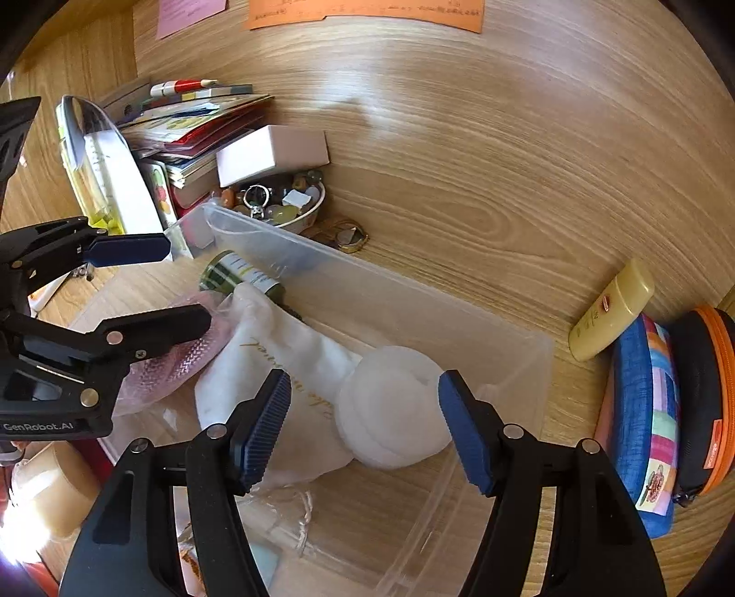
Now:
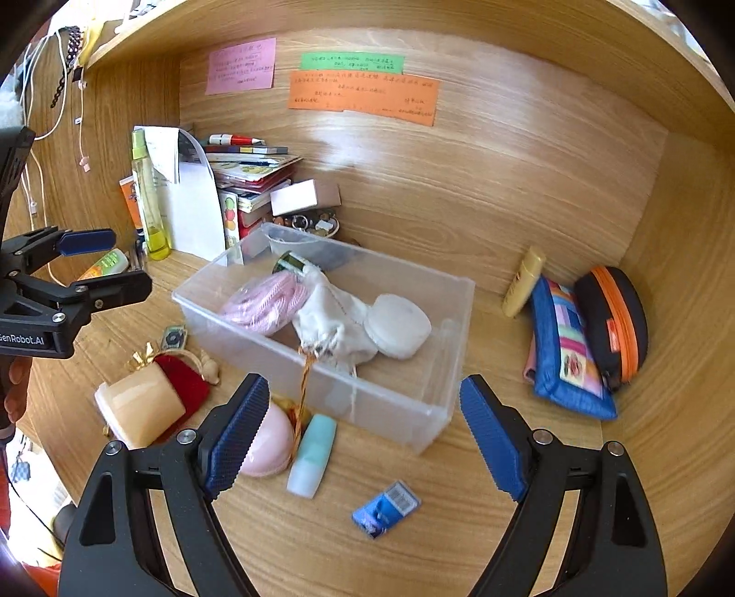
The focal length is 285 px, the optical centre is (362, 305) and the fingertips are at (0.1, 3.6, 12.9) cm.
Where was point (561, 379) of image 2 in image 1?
[636, 509]
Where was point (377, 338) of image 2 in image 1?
[352, 438]
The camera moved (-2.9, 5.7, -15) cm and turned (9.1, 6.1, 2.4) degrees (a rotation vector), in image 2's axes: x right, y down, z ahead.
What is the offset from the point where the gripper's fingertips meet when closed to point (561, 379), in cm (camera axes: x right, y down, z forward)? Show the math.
Same point in image 1: (636, 509)
Lens distortion: too large to triangulate
Depth ≈ 21.9 cm
Right of the camera ≈ 19.2 cm
Down from the camera ≈ 7.2 cm
Offset = (right, down, depth) - fingertips = (19.2, 7.2, 21.9) - (0.1, 3.6, 12.9) = (19.1, 3.6, 9.0) cm
Between the fingers? no
